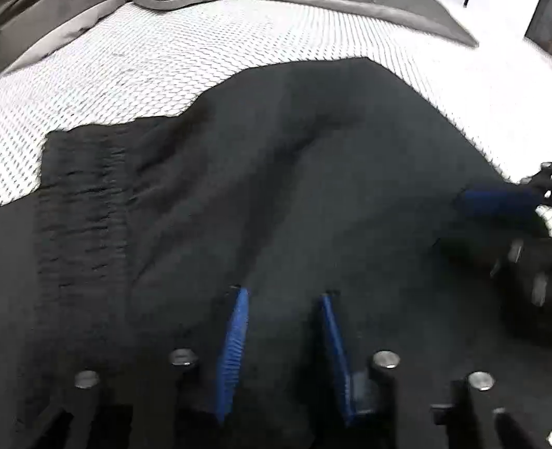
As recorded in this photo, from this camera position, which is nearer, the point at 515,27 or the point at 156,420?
the point at 156,420

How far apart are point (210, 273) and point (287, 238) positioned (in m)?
0.038

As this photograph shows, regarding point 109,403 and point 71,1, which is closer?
point 109,403

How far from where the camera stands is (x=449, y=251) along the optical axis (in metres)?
0.152

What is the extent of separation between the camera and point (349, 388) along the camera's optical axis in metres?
0.068

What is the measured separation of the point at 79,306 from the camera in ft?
0.398

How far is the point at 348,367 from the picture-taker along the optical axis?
7.5 centimetres

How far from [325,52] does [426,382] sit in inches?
15.32

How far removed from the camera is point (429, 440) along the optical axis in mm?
47

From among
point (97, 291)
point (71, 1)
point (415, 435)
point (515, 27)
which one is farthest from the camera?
point (515, 27)

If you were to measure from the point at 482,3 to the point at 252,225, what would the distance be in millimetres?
2268

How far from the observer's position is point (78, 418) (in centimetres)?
5.0

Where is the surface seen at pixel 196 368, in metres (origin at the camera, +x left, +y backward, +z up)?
(0.020, -0.073, -0.036)

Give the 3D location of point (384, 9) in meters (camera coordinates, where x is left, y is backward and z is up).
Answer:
(-0.194, -0.465, 0.392)

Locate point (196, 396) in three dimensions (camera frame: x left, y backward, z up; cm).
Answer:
(1.9, -6.5, -3.9)

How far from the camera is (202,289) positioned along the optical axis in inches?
5.20

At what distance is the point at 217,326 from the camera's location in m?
0.092

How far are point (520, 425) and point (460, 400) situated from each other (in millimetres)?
18

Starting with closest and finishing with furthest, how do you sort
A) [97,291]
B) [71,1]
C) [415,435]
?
[415,435], [97,291], [71,1]

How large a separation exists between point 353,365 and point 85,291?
118 mm

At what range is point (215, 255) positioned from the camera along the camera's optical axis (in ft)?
0.464
